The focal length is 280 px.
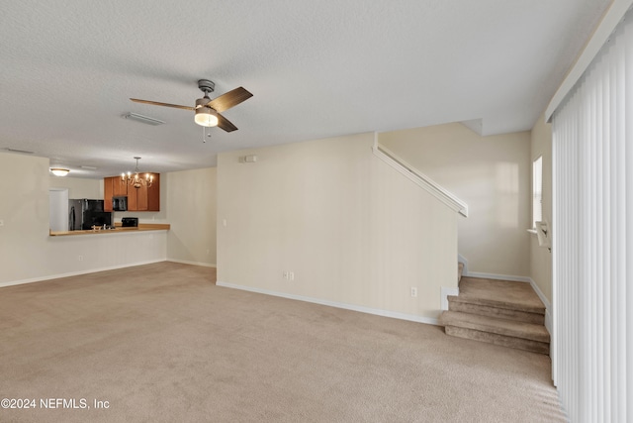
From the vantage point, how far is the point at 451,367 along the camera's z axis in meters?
2.67

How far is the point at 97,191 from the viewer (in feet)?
30.8

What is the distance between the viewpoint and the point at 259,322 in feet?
12.2

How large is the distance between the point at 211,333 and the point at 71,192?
28.0 ft

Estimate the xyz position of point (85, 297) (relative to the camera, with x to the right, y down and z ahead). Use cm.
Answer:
(-392, 146, 471)

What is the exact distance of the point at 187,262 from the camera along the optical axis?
7.92m

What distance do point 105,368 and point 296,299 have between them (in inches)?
104

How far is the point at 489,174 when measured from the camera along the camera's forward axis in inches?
180

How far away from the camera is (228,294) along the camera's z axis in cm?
496

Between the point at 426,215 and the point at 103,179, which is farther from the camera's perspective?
the point at 103,179

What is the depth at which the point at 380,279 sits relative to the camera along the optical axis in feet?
13.3

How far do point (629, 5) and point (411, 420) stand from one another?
2591mm

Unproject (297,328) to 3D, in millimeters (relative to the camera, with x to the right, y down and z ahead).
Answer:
(-246, 1486, 3533)

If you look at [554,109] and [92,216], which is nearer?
[554,109]

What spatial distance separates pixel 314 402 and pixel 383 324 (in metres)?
1.80

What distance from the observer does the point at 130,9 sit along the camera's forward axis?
1621 mm

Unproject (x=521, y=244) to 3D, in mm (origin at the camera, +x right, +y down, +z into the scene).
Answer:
(3210, 510, 4340)

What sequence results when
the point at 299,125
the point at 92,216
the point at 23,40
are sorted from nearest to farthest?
the point at 23,40 → the point at 299,125 → the point at 92,216

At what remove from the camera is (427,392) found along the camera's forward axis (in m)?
2.29

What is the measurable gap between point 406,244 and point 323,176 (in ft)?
5.38

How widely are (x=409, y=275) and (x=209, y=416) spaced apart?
2860 millimetres

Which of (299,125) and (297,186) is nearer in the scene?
(299,125)

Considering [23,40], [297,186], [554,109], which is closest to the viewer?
[23,40]
